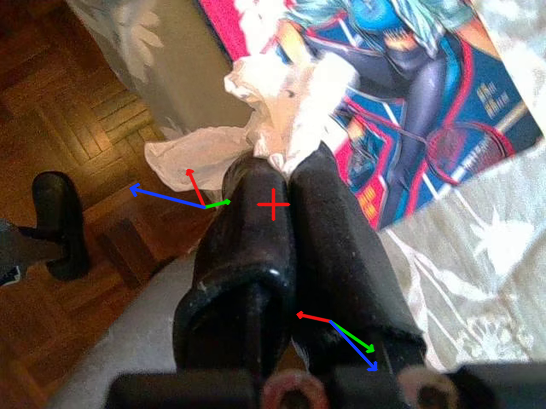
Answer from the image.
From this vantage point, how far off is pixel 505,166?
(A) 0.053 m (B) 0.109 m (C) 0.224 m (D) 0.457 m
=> (C)
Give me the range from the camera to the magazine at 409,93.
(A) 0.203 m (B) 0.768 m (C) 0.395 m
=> (A)
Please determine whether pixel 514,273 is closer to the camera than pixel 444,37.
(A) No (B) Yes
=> (A)
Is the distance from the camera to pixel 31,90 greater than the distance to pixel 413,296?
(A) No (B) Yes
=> (B)
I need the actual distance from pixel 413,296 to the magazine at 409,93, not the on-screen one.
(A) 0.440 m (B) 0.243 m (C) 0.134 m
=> (C)
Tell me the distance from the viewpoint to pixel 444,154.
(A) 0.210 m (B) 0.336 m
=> (A)
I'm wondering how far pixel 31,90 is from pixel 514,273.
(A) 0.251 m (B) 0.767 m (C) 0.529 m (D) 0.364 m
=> (B)
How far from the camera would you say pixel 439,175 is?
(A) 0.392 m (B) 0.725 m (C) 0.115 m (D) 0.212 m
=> (D)
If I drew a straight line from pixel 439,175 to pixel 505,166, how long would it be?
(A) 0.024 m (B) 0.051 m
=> (B)
